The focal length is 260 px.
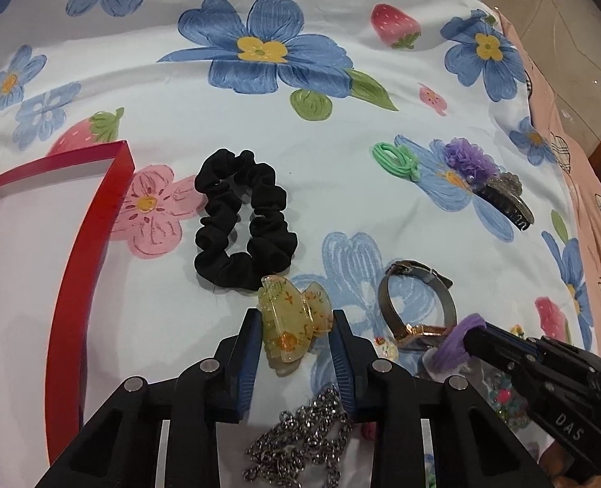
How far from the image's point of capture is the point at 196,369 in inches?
2.91

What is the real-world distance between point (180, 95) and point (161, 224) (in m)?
0.162

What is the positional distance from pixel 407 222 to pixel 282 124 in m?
0.139

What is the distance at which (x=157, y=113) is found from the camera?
0.651ft

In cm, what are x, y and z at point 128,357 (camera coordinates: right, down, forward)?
(-8.8, 5.7, 10.2)

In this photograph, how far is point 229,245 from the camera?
0.149m

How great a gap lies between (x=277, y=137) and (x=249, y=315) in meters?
0.158

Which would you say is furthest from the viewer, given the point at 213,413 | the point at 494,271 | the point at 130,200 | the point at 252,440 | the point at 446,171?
the point at 446,171

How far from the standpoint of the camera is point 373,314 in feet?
0.483

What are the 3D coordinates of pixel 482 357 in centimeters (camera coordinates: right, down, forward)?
(10.8, 6.6, 11.4)

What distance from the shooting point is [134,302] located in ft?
0.390

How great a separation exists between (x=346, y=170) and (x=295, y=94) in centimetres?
12.6

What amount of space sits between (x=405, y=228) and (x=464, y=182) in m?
0.158

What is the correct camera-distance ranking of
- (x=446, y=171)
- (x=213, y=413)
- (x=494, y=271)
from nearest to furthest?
(x=213, y=413) → (x=494, y=271) → (x=446, y=171)

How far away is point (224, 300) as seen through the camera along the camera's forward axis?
13.2 cm

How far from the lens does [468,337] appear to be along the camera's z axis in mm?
122

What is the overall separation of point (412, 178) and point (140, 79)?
1.031 ft

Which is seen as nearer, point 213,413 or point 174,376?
point 213,413

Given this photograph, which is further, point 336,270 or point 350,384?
point 336,270

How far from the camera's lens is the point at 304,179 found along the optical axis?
0.188m

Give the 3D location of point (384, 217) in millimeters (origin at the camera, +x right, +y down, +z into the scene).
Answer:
(62, -20, 186)

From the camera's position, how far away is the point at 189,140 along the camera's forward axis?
18.9 centimetres

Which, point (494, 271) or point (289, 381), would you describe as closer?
point (289, 381)
